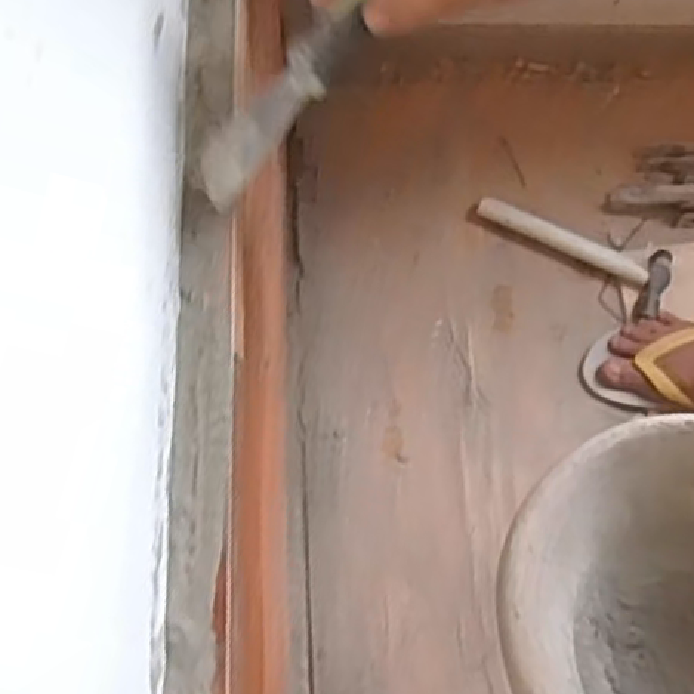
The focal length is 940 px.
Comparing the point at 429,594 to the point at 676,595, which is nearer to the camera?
the point at 676,595

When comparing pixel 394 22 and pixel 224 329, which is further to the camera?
pixel 224 329

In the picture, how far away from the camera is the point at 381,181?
1.18 metres

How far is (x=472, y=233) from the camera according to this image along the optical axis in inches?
46.45

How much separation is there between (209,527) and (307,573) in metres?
0.62

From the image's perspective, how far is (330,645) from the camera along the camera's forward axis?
1.09 m

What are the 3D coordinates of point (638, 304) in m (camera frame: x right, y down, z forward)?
(0.358, -0.054, 1.131)

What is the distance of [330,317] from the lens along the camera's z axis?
1141mm

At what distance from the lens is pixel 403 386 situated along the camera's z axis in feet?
3.78

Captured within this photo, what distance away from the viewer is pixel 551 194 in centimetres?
117.6

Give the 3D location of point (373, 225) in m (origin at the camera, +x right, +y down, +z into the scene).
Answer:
(0.035, -0.154, 1.165)

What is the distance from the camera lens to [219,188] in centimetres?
48.8

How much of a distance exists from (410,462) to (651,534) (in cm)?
47.0

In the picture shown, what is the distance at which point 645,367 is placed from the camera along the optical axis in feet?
3.63

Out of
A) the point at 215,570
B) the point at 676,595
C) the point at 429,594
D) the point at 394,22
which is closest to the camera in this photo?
the point at 394,22

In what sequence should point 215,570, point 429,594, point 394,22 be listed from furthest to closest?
point 429,594 → point 215,570 → point 394,22

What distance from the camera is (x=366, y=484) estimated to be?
44.06 inches

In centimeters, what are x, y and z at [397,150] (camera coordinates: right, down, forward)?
(6.5, -25.3, 117.5)

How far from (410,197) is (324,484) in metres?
0.37

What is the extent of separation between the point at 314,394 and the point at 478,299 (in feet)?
0.78

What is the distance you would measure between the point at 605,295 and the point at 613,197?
0.408ft

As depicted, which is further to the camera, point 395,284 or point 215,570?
point 395,284

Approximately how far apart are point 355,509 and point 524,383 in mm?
249
